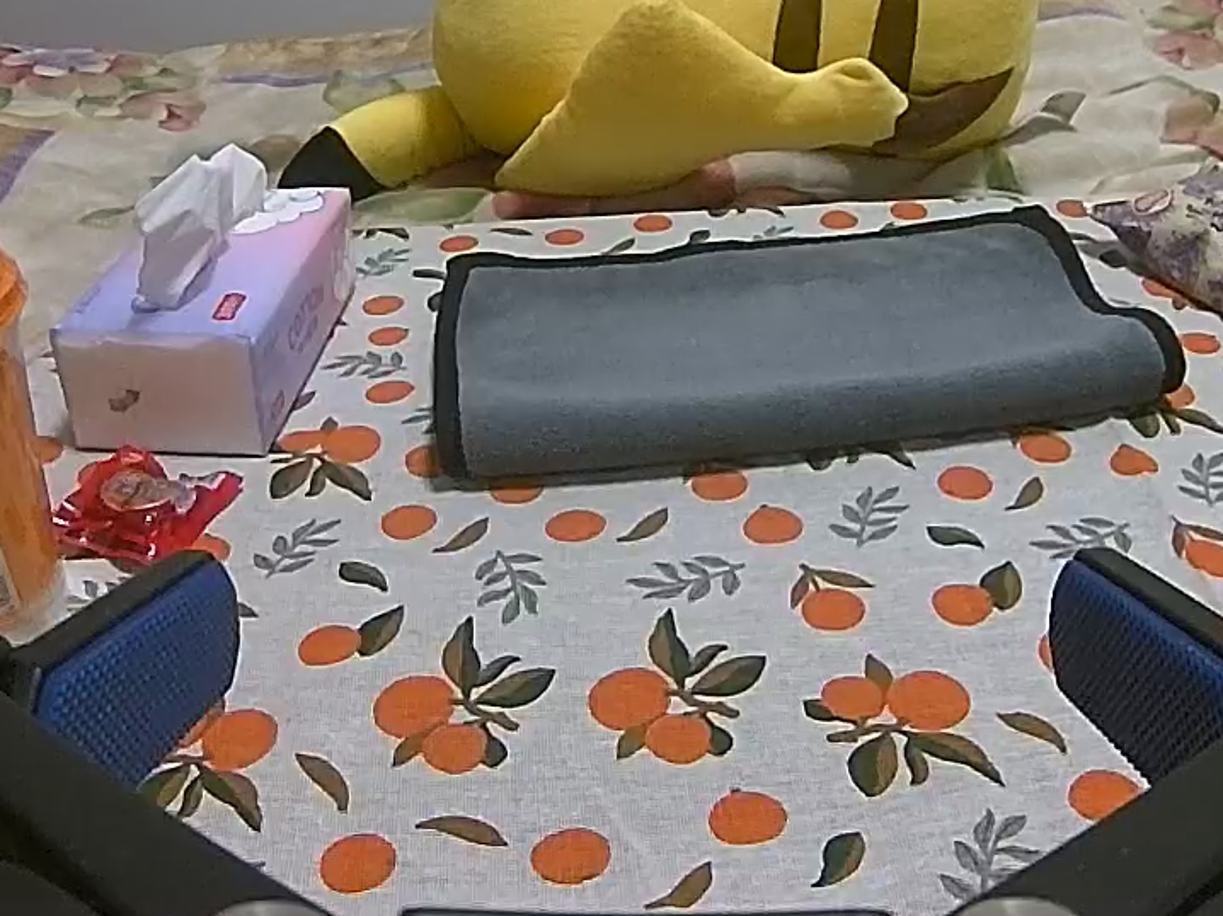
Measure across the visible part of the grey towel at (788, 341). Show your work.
Physical size ~ 30.1 cm
Opposite edges: (435, 370), (1148, 313)
Size in the image = sqrt((1148 - 435)**2 + (370 - 313)**2) = 715 px
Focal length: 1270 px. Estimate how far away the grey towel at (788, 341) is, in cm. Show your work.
Depth = focal length * physical size / size in the image = 1270 * 30.1 / 715 = 53.5 cm
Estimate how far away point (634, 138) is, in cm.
70.5
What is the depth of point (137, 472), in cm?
46.0
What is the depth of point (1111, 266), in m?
0.623
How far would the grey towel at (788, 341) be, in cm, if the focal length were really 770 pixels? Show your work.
Depth = focal length * physical size / size in the image = 770 * 30.1 / 715 = 32.4 cm
